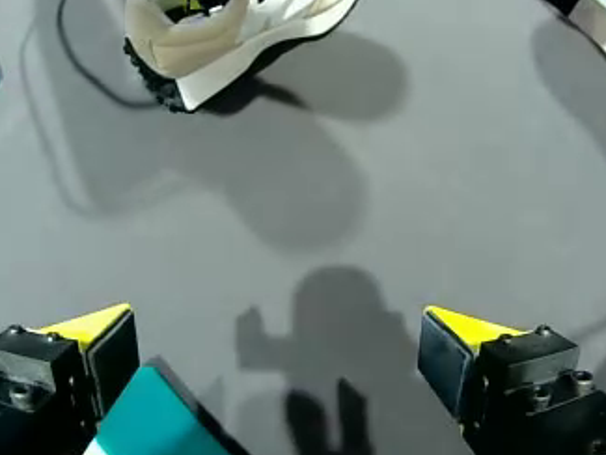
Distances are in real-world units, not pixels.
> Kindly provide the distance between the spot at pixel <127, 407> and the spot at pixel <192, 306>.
As the crow flies, the spot at pixel <127, 407> to the spot at pixel <192, 306> is 11.0 cm.
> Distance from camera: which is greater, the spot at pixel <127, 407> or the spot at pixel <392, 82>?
Of the spot at pixel <127, 407> and the spot at pixel <392, 82>, the one farther from the camera is the spot at pixel <392, 82>.
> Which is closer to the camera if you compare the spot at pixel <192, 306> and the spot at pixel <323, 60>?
Of the two, the spot at pixel <192, 306> and the spot at pixel <323, 60>, the one nearest the camera is the spot at pixel <192, 306>.
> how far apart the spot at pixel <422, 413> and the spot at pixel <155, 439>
The segment joining the spot at pixel <422, 413> and the spot at pixel <155, 439> has a length of 19.9 cm.
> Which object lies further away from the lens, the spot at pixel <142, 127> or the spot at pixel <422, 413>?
When the spot at pixel <142, 127> and the spot at pixel <422, 413> are compared by camera distance, the farther is the spot at pixel <142, 127>.
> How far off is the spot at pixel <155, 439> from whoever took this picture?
The range from the camera to the spot at pixel <155, 439> is 20.4 cm.
